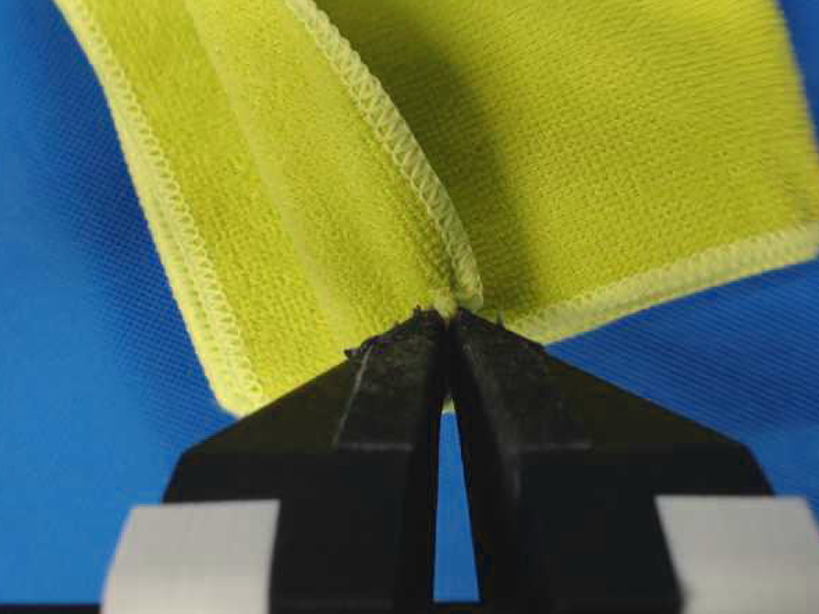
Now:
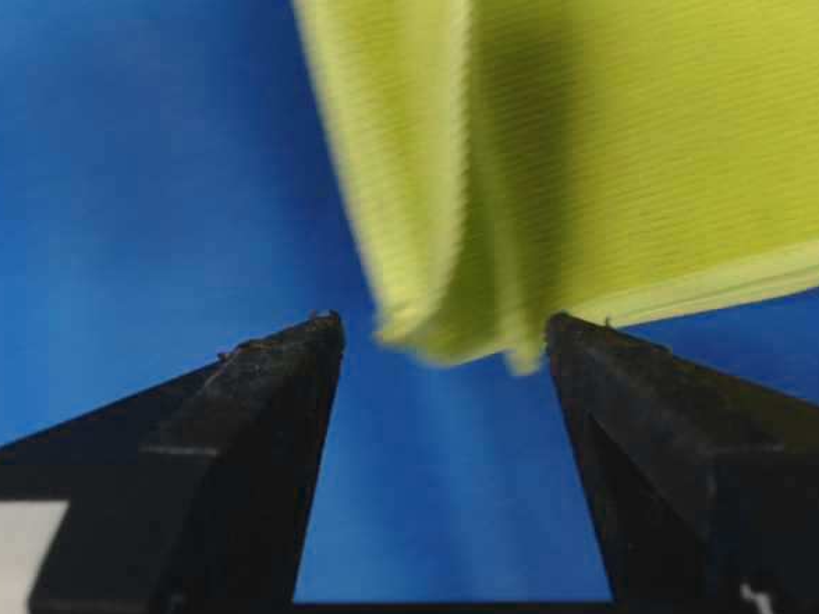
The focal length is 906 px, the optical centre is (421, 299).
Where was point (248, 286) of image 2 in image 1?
[88, 368]
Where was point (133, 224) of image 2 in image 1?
out of view
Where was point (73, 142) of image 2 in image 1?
out of view
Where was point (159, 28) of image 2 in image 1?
out of view
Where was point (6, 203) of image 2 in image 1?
out of view
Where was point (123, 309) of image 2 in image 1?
out of view
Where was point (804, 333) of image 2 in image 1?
[617, 348]
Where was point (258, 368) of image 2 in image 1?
on the gripper
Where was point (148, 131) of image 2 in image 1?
out of view
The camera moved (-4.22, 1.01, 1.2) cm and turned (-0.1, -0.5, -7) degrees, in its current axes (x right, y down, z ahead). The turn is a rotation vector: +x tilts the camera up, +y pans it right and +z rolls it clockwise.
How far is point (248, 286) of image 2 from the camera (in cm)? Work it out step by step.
In image 1: (88, 368)
Lens distortion: small
With the camera's turn undone = (88, 368) rotated by (0.1, 0.5, 7) degrees = (91, 326)
Parallax in x = 91 - 248 = -157 px
Pixels from centre = 91 - 421 = -330 px
Depth = (focal length × move right - pixels from centre × move ahead) / parallax = (906 × (-4.22) - (-330) × 1.2) / (-157) = (-3823.32 - (-396)) / (-157) = -3427.32 / (-157) = 21.8 cm
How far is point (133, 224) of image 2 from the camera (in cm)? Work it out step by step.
In image 1: out of view, so can't triangulate
Depth ≈ 21.7 cm
